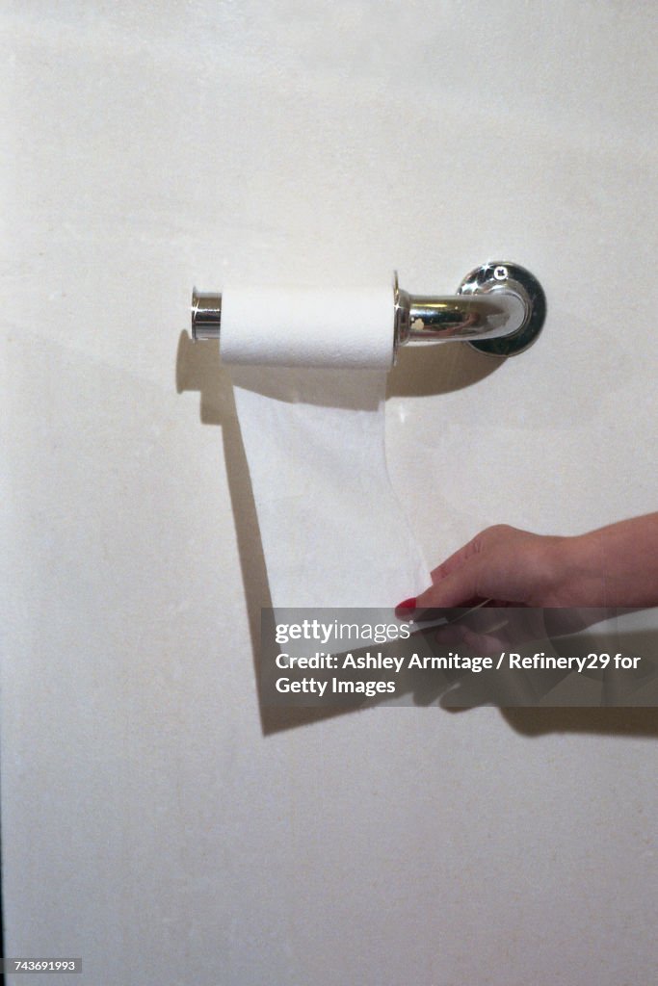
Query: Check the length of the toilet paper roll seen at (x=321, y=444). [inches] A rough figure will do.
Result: around 7 inches
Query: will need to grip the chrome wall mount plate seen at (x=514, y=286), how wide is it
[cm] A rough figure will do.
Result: around 6 centimeters
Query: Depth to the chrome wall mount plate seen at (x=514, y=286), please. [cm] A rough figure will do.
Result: around 69 centimeters
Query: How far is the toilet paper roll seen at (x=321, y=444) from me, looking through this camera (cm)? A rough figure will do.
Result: around 65 centimeters
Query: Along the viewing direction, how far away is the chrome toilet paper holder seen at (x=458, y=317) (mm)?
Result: around 629 millimeters
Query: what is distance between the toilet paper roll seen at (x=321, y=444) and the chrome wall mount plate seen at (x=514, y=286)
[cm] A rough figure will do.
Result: around 16 centimeters
